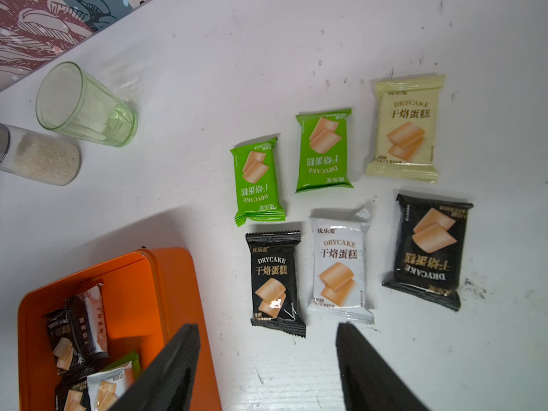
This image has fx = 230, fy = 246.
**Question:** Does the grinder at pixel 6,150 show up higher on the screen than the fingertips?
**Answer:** yes

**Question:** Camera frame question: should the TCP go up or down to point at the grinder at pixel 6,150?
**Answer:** up

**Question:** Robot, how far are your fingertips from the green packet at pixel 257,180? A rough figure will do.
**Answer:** around 16 centimetres

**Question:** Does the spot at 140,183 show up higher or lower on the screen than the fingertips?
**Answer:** higher

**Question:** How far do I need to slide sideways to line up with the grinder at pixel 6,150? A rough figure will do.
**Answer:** 30 centimetres left

